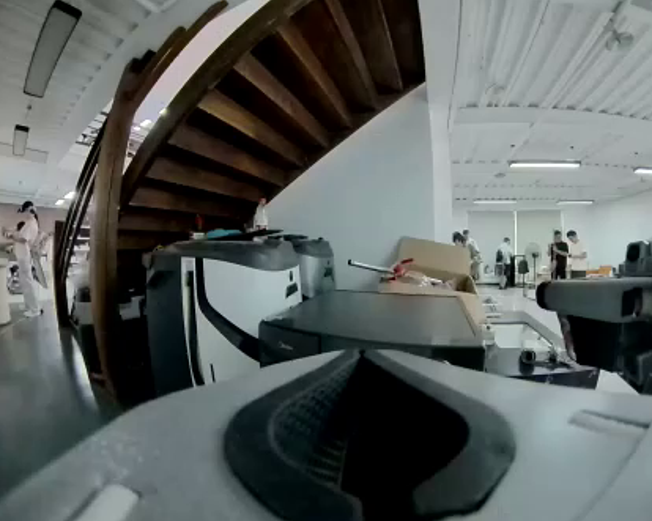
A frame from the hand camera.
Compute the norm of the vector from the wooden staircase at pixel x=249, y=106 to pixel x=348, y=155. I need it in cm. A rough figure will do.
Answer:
99 cm
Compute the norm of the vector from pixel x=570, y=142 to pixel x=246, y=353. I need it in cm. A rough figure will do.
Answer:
462 cm
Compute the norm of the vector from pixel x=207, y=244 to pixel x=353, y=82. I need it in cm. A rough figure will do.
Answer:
151 cm
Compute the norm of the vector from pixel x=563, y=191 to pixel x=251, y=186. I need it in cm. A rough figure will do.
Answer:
613 cm
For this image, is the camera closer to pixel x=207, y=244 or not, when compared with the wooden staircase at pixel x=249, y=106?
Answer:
yep
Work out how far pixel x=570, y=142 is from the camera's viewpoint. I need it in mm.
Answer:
2160 mm
